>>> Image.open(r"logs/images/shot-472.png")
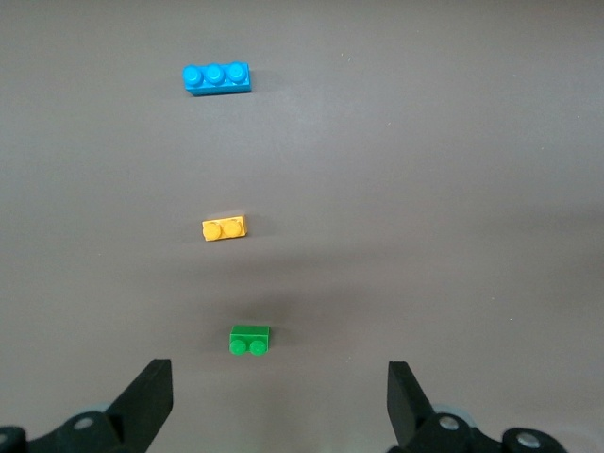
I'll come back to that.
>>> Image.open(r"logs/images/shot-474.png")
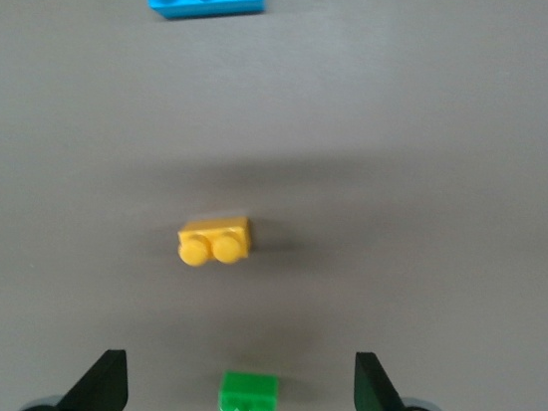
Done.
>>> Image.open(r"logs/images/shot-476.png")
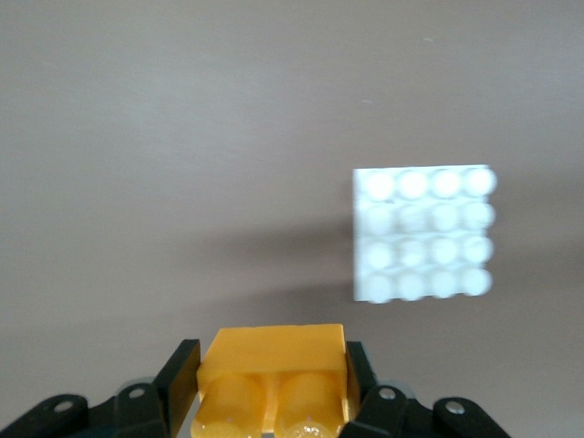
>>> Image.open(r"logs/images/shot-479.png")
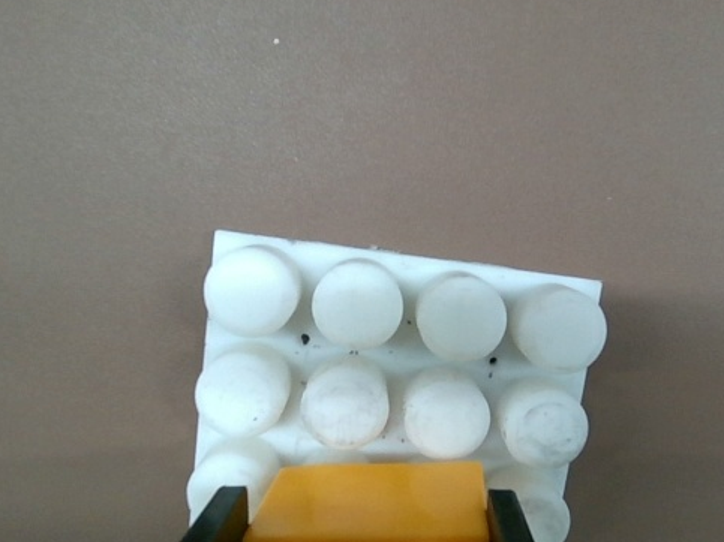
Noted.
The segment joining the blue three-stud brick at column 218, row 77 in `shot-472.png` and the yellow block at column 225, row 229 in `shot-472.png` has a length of 22cm.
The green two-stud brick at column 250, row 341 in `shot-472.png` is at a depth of 60cm.
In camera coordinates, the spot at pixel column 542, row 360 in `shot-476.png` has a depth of 38cm.
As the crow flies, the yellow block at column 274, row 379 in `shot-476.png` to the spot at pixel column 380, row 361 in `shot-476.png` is 25cm.
